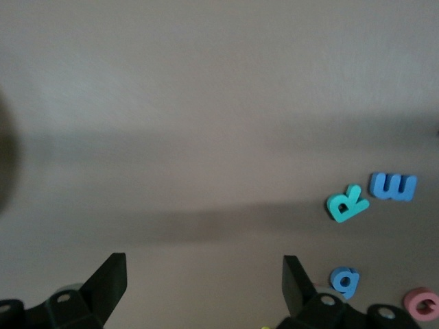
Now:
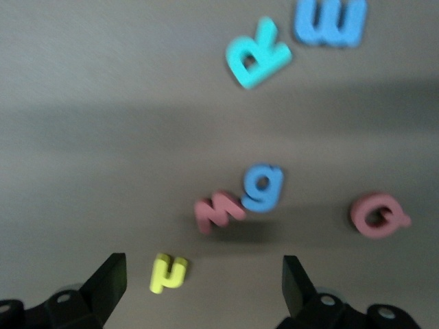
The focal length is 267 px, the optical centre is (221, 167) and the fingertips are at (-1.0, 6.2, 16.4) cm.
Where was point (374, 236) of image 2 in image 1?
[422, 319]
